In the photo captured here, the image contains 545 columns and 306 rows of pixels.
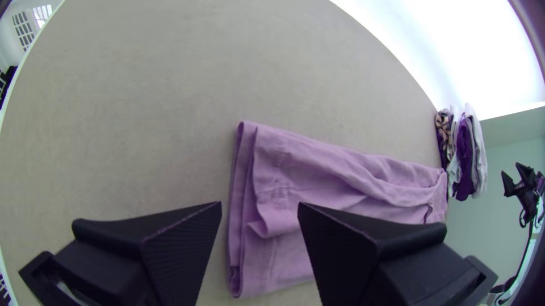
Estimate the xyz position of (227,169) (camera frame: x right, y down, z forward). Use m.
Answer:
(-0.024, 0.010, 0.151)

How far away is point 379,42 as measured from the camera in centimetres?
31.7

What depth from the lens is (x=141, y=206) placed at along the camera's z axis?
120 millimetres

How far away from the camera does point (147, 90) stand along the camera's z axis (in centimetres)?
12.9

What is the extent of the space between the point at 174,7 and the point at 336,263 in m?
0.24

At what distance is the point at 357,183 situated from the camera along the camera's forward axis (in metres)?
0.17

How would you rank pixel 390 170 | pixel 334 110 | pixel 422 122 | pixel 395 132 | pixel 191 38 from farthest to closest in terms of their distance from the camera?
pixel 422 122, pixel 395 132, pixel 390 170, pixel 334 110, pixel 191 38

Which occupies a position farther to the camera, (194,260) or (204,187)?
(204,187)

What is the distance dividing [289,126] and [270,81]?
1.84 inches

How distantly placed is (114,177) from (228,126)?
9.8cm

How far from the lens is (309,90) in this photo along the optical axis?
0.20 metres

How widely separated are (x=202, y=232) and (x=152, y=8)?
8.16 inches

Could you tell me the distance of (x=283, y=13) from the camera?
0.20 m

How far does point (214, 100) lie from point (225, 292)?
0.16 meters

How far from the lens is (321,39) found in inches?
8.73

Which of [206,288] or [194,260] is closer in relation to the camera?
[194,260]

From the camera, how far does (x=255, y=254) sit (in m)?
0.14

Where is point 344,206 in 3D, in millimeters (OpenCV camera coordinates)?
(81, 47, 169)

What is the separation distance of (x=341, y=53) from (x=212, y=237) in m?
0.28

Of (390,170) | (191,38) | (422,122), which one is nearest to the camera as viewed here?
(191,38)

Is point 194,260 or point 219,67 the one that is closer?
point 194,260

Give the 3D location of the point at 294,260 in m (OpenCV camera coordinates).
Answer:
(0.032, 0.092, 0.155)

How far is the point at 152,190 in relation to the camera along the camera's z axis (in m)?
0.12
